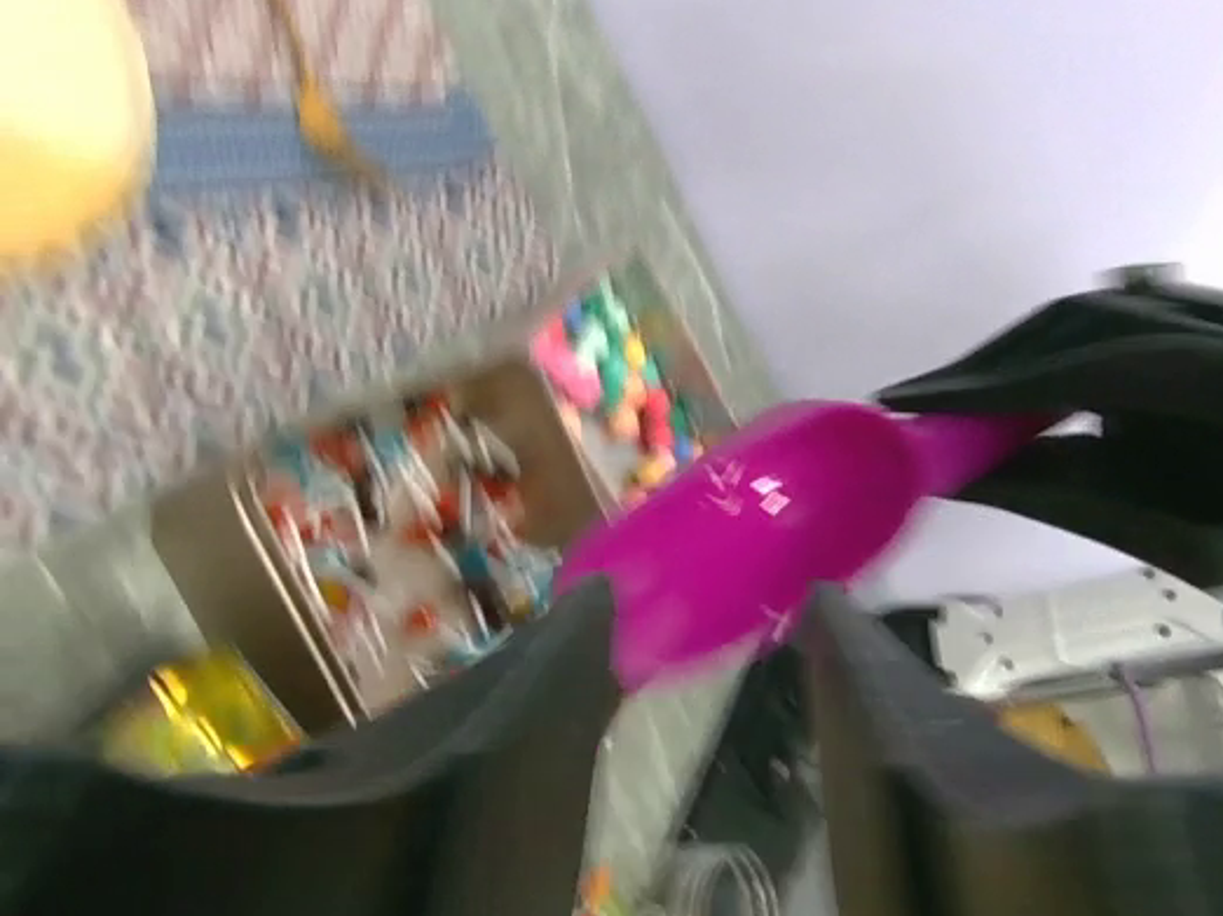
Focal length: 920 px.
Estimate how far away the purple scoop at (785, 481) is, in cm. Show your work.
Real span ≈ 5.2 cm
Edges: (748, 426), (852, 579)
Apparent span = √((852 − 748)² + (579 − 426)²) = 185 px
Distance = focal length × real span / apparent span = 920 × 5.2 / 185 = 25.9 cm
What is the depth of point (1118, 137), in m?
0.725
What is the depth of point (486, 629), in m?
0.456
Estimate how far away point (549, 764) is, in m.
0.101
